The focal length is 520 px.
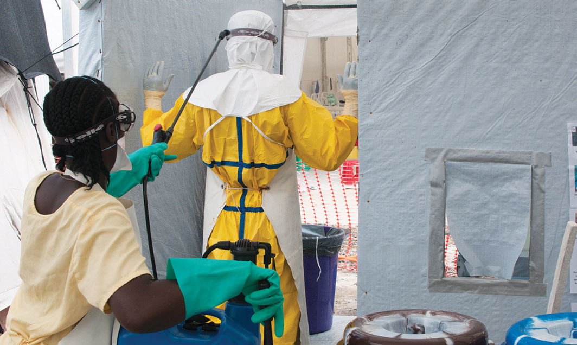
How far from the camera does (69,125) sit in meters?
1.28

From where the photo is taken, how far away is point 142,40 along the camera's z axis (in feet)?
9.17

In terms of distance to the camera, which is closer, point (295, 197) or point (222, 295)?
point (222, 295)

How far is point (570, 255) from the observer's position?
69.9 inches

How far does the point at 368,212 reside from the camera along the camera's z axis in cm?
231

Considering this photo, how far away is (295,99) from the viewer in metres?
2.49

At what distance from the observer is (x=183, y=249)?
3.21 meters

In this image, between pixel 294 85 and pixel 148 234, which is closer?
pixel 148 234

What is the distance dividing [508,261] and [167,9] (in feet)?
7.40

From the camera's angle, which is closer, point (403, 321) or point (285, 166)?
point (403, 321)

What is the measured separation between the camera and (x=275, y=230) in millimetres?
2582

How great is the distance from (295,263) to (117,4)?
1.57 meters

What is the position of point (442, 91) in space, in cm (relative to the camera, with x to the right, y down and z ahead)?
(67, -35, 225)

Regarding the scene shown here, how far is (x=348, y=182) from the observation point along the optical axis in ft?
33.9

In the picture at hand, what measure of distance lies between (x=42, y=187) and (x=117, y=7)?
1.54 meters

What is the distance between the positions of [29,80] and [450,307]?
254 cm

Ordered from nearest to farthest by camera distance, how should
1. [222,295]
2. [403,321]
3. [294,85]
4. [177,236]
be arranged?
[222,295], [403,321], [294,85], [177,236]

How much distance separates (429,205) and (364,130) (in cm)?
43

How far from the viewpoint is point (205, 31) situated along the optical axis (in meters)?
3.33

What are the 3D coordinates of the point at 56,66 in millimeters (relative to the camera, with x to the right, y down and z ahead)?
(-1340, -611, 2996)

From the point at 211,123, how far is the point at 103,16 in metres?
0.71

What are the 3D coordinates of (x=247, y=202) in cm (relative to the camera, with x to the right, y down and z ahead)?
(-21, 15, 259)

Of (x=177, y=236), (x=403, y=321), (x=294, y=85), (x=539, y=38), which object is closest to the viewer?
(x=403, y=321)
